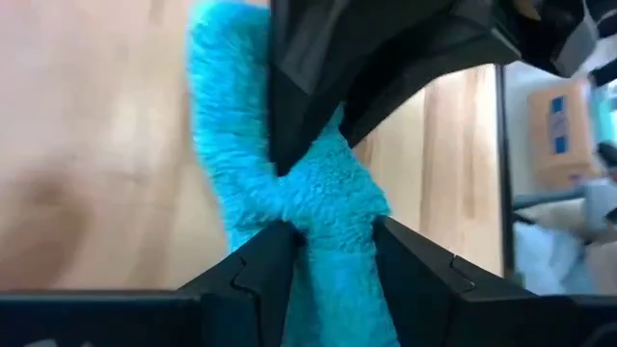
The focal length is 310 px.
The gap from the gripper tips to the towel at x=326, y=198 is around 0.6 inches.
